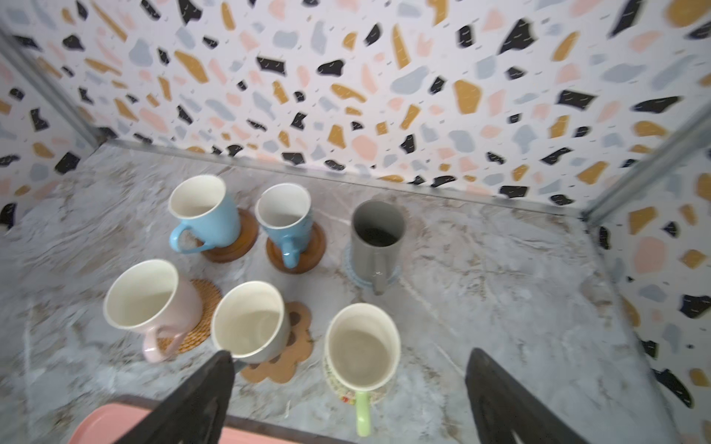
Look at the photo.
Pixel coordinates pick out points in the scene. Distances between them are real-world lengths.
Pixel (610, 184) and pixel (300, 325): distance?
about 629 mm

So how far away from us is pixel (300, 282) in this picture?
about 428 mm

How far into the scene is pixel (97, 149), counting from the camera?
about 602 mm

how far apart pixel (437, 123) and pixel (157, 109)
about 599 mm

